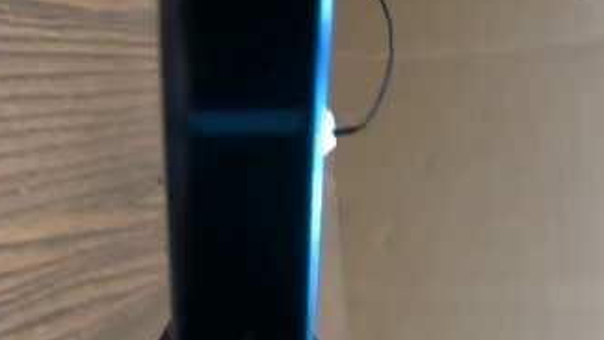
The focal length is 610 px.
The distance separating the phone located at (246, 99) and the surface at (192, 129) is roughly 0.5 cm.
Comparing how far the phone located at (246, 99) and the surface at (52, 58) are from the camera, the nearer is the phone located at (246, 99).
Looking at the surface at (590, 222) and the surface at (132, 261), what sits nearer the lens is the surface at (132, 261).
